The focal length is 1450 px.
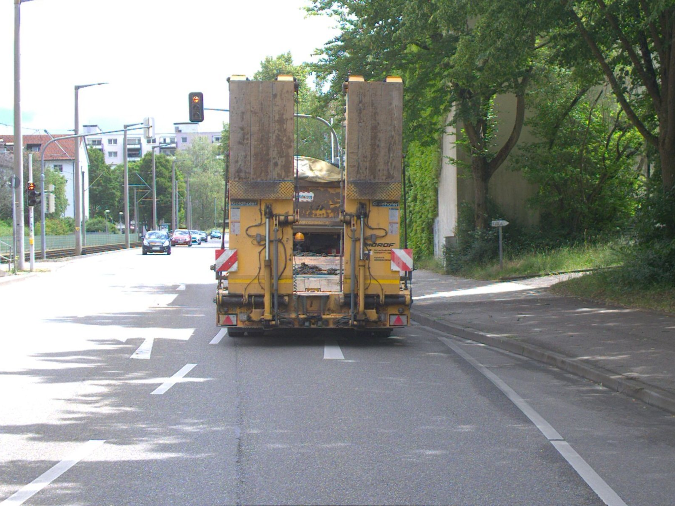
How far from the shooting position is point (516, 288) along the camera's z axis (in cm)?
3241

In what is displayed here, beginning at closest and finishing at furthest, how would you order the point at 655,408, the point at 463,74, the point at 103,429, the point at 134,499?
1. the point at 134,499
2. the point at 103,429
3. the point at 655,408
4. the point at 463,74

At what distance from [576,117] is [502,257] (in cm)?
431

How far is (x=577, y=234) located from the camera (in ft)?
129

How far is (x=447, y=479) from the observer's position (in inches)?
359

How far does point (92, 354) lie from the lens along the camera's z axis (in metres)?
17.8

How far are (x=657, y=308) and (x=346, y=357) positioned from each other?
7717mm

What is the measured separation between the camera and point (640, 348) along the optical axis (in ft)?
56.2

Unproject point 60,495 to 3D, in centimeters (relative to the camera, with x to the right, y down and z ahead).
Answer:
(-163, 142, 847)

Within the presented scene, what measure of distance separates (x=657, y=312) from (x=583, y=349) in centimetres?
580

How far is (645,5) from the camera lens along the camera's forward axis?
26.1 meters

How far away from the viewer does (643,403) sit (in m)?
13.2

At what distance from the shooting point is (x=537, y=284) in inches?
1294

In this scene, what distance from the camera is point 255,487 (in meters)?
8.88

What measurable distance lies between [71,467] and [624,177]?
31.9m

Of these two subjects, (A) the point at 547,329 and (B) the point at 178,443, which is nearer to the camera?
(B) the point at 178,443

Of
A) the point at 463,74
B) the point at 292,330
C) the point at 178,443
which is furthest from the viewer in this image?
the point at 463,74

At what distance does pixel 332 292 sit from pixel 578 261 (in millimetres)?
18313

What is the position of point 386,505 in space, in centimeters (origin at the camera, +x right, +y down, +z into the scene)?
(28, 143, 827)

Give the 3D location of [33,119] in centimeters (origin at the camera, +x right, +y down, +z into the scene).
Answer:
(-1071, -468, 5079)

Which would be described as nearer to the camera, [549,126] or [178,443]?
[178,443]

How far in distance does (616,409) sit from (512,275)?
2320 cm
